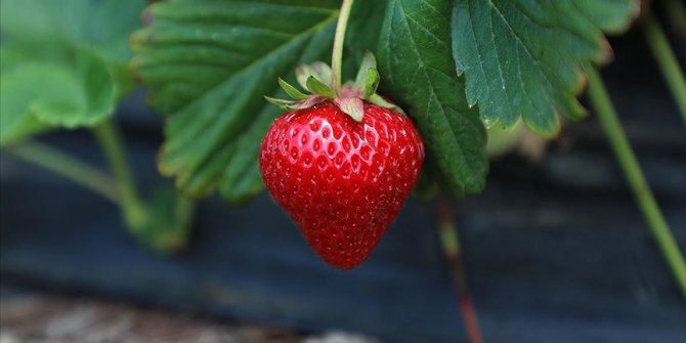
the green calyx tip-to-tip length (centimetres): 3.2
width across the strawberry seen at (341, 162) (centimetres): 3.7
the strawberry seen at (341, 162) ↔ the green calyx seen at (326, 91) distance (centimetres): 1.8
